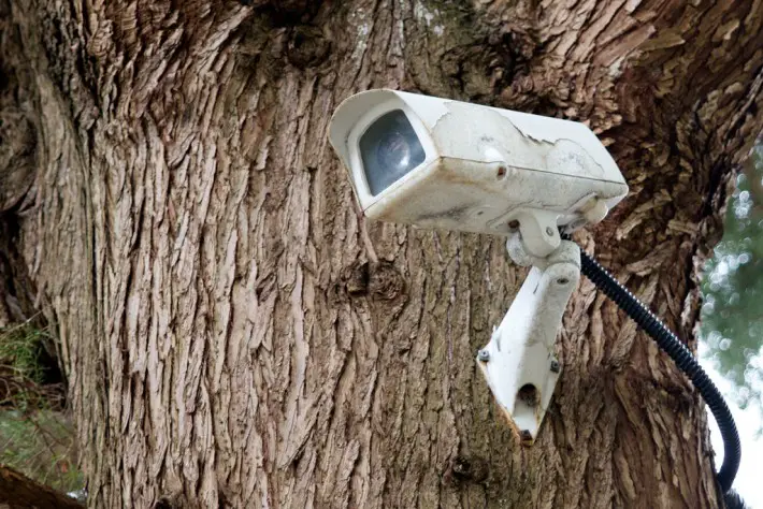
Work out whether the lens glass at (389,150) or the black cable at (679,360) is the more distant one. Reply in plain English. The black cable, I'd say.
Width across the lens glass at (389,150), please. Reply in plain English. The lens glass at (389,150): about 0.08 m.
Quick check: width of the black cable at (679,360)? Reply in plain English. Looks like 0.02 m.
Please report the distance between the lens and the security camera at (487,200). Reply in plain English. Close to 1.19 m.
